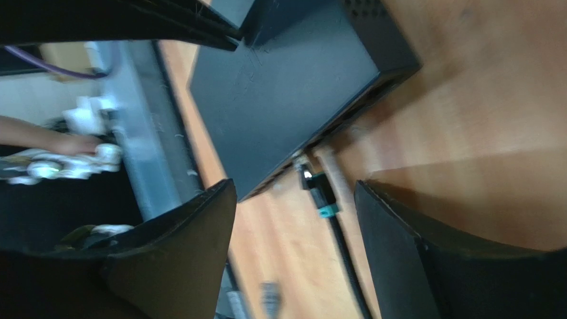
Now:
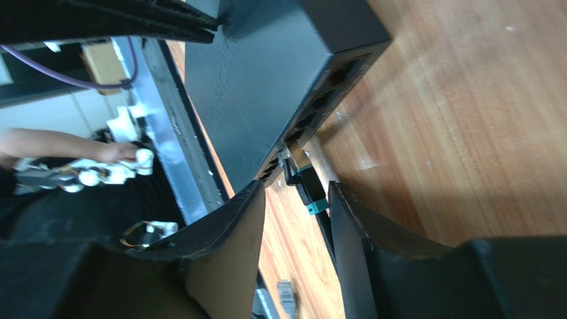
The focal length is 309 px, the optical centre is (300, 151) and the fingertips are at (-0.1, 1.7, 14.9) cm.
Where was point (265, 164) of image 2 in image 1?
[278, 168]
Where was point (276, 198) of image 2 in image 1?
[270, 201]
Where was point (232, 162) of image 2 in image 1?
[238, 164]
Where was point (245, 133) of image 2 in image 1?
[262, 137]
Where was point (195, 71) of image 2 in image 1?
[207, 72]
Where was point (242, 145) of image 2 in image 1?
[254, 149]
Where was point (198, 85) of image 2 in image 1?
[208, 86]
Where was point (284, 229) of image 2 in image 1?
[275, 231]
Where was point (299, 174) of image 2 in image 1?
[315, 179]
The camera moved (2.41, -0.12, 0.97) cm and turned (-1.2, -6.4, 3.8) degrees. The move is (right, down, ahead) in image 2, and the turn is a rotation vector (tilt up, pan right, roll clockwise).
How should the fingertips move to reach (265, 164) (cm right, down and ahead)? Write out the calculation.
In image 1: (278, 168)
Lens distortion: small
With the camera's turn undone = (278, 168) rotated by (1.2, 6.4, -3.8) degrees = (313, 162)
Disparity in x = 313 - 265 = 48 px
Pixels from centre = 313 - 300 = 13 px
Depth = (focal length * move right - pixels from centre * move ahead) / disparity = (309 * 2.41 - 13 * 0.97) / 48 = (744.69 - 12.61) / 48 = 732.08 / 48 = 15.3 cm
Right of the camera = (x - centre x) * depth / focal length = (265 - 300) * 15.3 / 309 = -1.7 cm
Down from the camera = (y - centre y) * depth / focal length = (164 - 151) * 15.3 / 309 = 0.6 cm
From the fingertips = (right, down, depth) - fingertips = (-1.7, 0.6, 15.3) - (-0.1, 1.7, 14.9) = (-1.6, -1.1, 0.4) cm
Between the fingers? maybe
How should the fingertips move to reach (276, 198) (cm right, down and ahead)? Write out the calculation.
In image 1: (270, 201)
Lens distortion: small
With the camera's turn undone = (270, 201) rotated by (1.2, 6.4, -3.8) degrees = (308, 195)
Disparity in x = 308 - 276 = 32 px
Pixels from centre = 308 - 300 = 8 px
Depth = (focal length * move right - pixels from centre * move ahead) / disparity = (309 * 2.41 - 8 * 0.97) / 32 = (744.69 - 7.76) / 32 = 736.93 / 32 = 23.0 cm
Right of the camera = (x - centre x) * depth / focal length = (276 - 300) * 23.0 / 309 = -1.8 cm
Down from the camera = (y - centre y) * depth / focal length = (198 - 151) * 23.0 / 309 = 3.5 cm
From the fingertips = (right, down, depth) - fingertips = (-1.8, 3.5, 23.0) - (-0.1, 1.7, 14.9) = (-1.7, 1.8, 8.1) cm
Between the fingers? no
